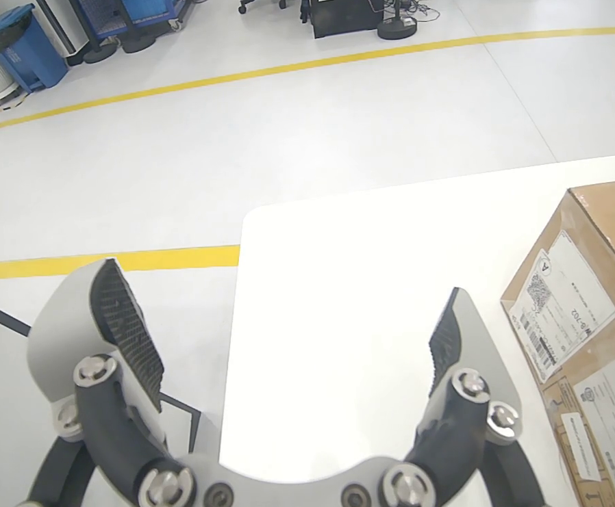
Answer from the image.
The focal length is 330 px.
Is the spot at pixel (511, 43) less than 9 ft out from the lens? Return JSON. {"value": true}
How much extra distance from the camera does the spot at pixel (56, 63) have compared with the spot at pixel (235, 100)? Give it in feet. Return JSON. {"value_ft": 2.2}
Depth estimate for the spot at pixel (205, 49), please. Give it in feet. Return JSON. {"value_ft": 8.4}
What is the depth value of the spot at pixel (436, 201)? Give it in feet. Return JSON. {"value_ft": 1.6}
